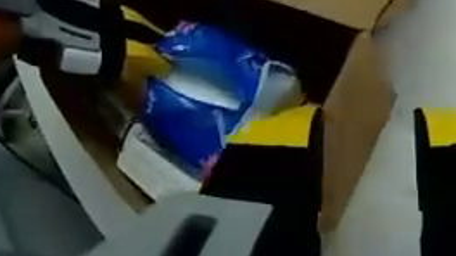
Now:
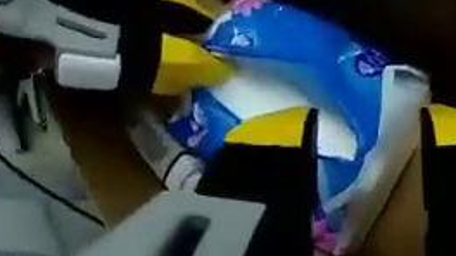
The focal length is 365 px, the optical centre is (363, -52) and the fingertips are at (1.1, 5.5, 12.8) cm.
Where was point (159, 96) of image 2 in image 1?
[124, 81]
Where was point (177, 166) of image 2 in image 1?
[131, 128]
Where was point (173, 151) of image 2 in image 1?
[129, 119]
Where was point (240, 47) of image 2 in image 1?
[178, 51]
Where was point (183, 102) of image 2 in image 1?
[141, 87]
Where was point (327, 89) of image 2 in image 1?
[230, 77]
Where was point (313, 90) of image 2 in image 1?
[221, 78]
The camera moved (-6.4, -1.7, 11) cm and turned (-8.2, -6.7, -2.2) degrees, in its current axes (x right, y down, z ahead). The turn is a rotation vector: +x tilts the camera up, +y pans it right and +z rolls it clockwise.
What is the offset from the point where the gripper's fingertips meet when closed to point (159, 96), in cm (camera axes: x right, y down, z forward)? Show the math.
Same point in image 1: (124, 81)
Lens distortion: too large to triangulate
Depth ≈ 19.2 cm
Right of the camera ≈ -13.0 cm
Down from the camera ≈ 9.4 cm
Offset = (right, down, depth) - fingertips = (-13.0, 9.4, 19.2) - (1.1, 5.5, 12.8) = (-14.1, 3.9, 6.4) cm
Between the fingers? no
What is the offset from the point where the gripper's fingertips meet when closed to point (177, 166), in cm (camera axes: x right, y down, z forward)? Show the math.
Same point in image 1: (131, 128)
Lens distortion: significant, but it mostly cancels in the depth
Without the rotation = (131, 128) rotated by (8.2, 6.7, 2.2) degrees = (192, 51)
Shift in y = 51 - 166 = -115 px
Pixels from centre = 51 - (-52) = 103 px
Depth = (focal length * move down - pixels from centre * move ahead) / shift = (365 * (-1.7) - 103 * 11) / (-115) = (-620.5 - 1133) / (-115) = -1753.5 / (-115) = 15.2 cm
Right of the camera ≈ -10.1 cm
Down from the camera ≈ 11.8 cm
Offset = (right, down, depth) - fingertips = (-10.1, 11.8, 15.2) - (1.1, 5.5, 12.8) = (-11.2, 6.3, 2.4) cm
Between the fingers? no
